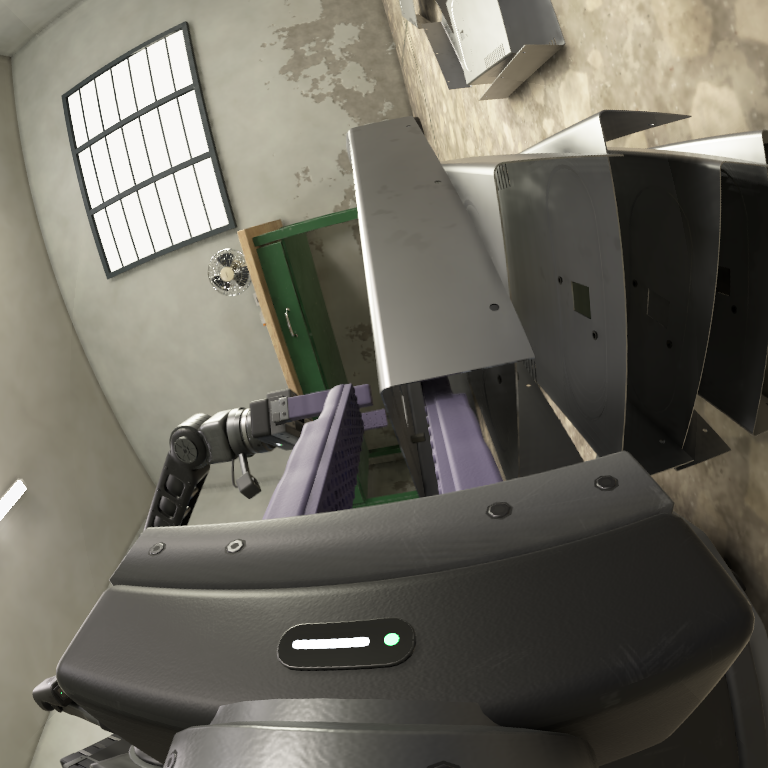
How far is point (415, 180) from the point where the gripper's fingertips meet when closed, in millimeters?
134

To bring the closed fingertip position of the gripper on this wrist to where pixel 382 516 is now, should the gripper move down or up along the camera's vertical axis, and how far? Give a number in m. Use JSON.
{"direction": "down", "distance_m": 0.017}

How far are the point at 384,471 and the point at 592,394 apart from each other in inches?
104.57

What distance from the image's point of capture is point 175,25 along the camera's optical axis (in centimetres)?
148.7

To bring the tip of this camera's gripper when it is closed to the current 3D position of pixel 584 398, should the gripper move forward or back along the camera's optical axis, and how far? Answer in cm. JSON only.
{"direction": "forward", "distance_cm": 4.4}

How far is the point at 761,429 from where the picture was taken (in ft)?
0.606

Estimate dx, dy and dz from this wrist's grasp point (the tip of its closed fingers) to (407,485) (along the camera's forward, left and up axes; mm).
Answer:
(2425, -154, -671)

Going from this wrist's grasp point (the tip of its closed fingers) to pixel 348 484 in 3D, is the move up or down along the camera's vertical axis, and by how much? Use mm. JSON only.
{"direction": "down", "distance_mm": 27}

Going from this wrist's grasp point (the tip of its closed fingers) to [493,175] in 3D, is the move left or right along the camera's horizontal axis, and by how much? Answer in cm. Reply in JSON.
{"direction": "right", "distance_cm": 3.6}

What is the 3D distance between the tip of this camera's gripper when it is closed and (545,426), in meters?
0.155

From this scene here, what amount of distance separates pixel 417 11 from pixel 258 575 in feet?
5.126

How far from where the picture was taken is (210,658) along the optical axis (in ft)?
0.145

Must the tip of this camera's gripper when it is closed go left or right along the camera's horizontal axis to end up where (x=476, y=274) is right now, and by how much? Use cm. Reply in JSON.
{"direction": "right", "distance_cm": 3.6}

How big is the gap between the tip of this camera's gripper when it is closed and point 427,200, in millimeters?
111

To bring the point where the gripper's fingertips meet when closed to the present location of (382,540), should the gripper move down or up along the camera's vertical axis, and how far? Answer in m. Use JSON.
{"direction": "down", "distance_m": 0.020}

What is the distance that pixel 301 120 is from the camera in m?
1.854

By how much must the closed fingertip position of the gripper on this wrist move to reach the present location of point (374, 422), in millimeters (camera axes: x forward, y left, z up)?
(376, 17, -47)

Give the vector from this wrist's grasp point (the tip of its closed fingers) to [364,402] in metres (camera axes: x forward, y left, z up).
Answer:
(0.258, 0.025, -0.013)

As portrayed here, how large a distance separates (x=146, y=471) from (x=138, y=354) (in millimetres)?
1120

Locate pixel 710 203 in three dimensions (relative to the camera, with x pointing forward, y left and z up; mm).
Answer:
(131, -155, 85)
